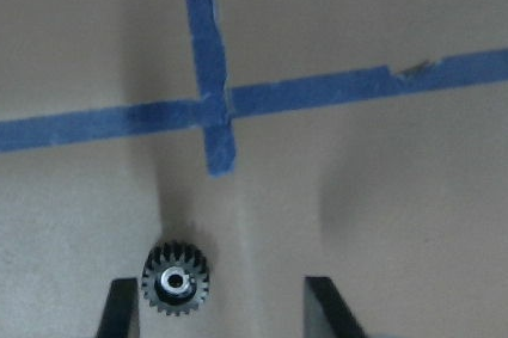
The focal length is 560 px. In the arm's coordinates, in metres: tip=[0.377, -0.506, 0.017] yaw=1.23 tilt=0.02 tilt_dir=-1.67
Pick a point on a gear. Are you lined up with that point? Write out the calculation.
Gear: pixel (175, 272)
Where the gripper would land: (216, 271)
Error right in the image ≈ -0.014 m
Error up in the image ≈ 0.003 m
Image right, in the arm's axes = (cos(yaw), sin(yaw)) = (cos(1.23), sin(1.23)) = (0.334, 0.942)
Image up, in the arm's axes = (-sin(yaw), cos(yaw)) = (-0.942, 0.334)
Move = error right × image right + error up × image up = -0.014 × (0.334, 0.942) + 0.003 × (-0.942, 0.334) = (-0.008, -0.012) m
Target = tip + move = (0.377, -0.506) + (-0.008, -0.012) = (0.369, -0.518) m
Length of the move = √((-0.008)² + (-0.012)²) = 0.014 m
Lined up (within 0.02 m)? 0.014 < 0.02, so yes
